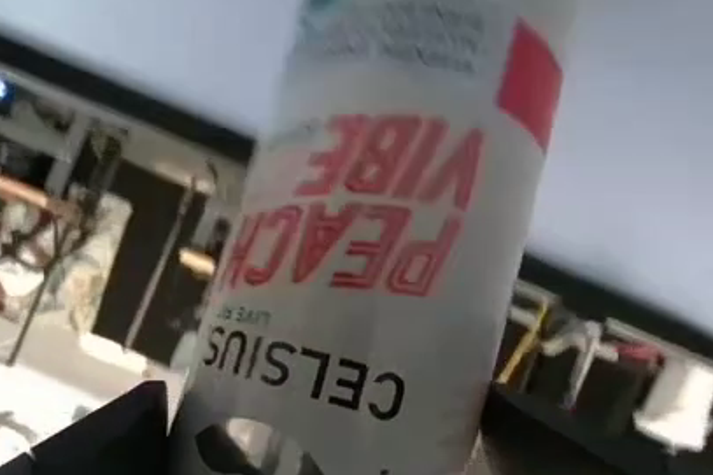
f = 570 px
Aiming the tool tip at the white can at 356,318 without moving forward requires zero centimetres to the right and two centimetres up.
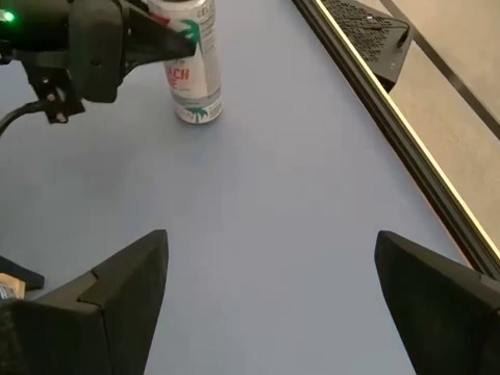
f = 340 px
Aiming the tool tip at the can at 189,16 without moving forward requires six centimetres to the left and nine centimetres up.
